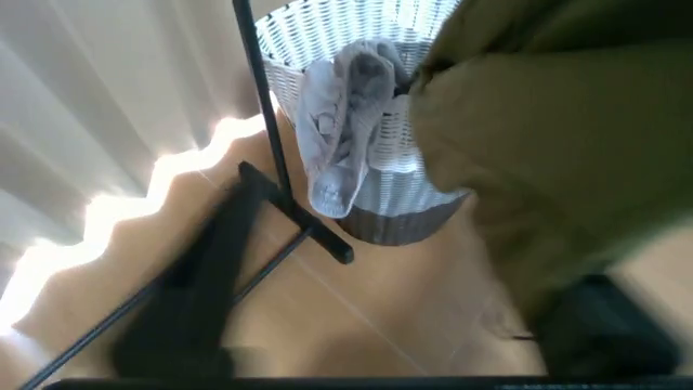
point column 475, row 303 range from camera: 28.9 inches.
point column 355, row 276 depth estimate: 29.9 inches.
viewer distance to point column 56, row 93: 23.8 inches.
shallower of point column 453, row 276 and point column 195, row 173: Point column 453, row 276.
point column 128, row 46 distance to camera: 25.6 inches.
viewer distance to point column 330, row 28: 25.5 inches.
Distance (point column 128, row 46, point column 195, row 173): 13.4 inches.
